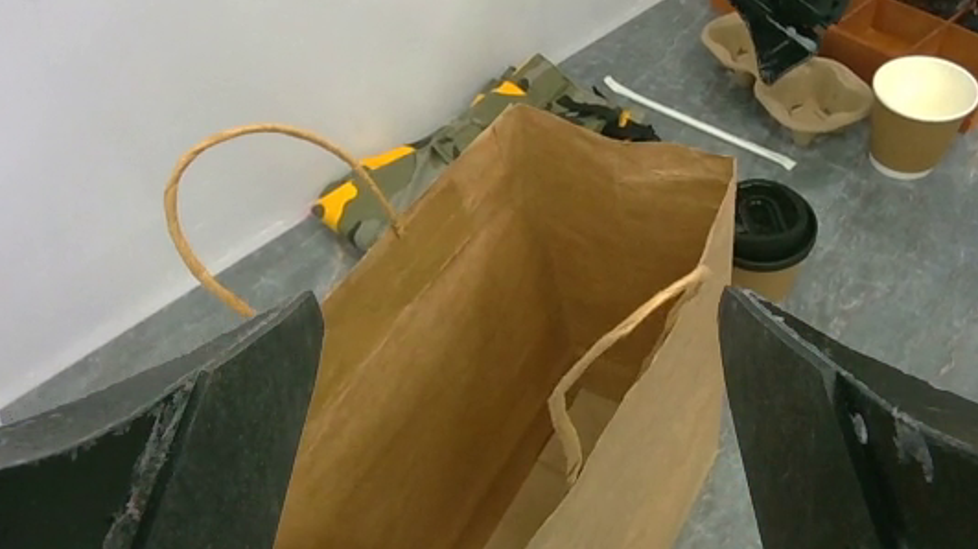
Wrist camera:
* **object length the small brown paper cup at (925, 94) (cm):** 11.2
* **est. distance the white straw at (785, 163) to the small brown paper cup at (925, 94) (cm):** 14.1
